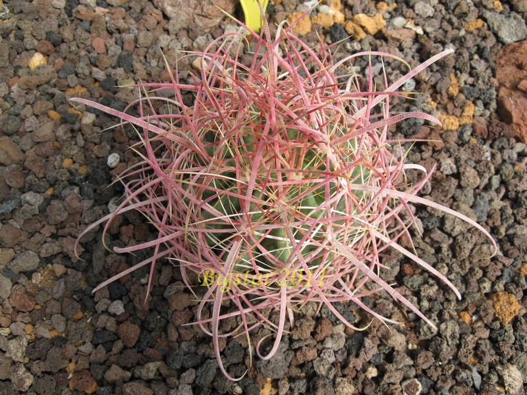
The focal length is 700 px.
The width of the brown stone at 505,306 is 1.6 centimetres.
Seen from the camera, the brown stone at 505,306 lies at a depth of 36.4 centimetres.
